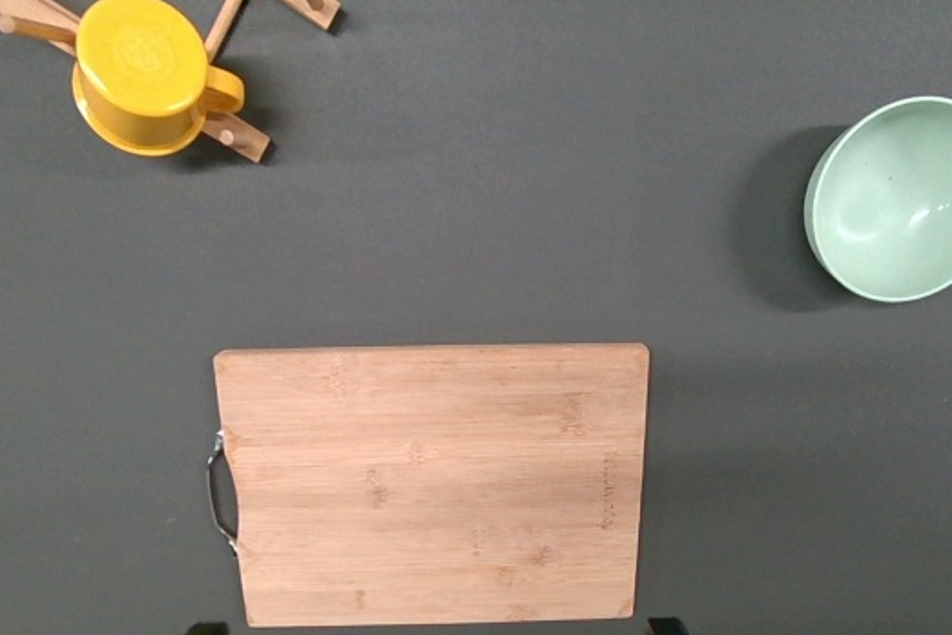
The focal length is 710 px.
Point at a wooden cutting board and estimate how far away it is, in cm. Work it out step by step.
Pixel: (425, 486)
Edges: (236, 489), (641, 480)
Apparent size = sqrt((641 - 236)**2 + (489 - 480)**2) = 405 px
Actual size ~ 32.4 cm
Depth = focal length * actual size / apparent size = 710 * 32.4 / 405 = 56.8 cm
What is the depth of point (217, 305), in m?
0.53
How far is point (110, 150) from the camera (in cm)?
49.8
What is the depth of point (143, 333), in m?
0.54
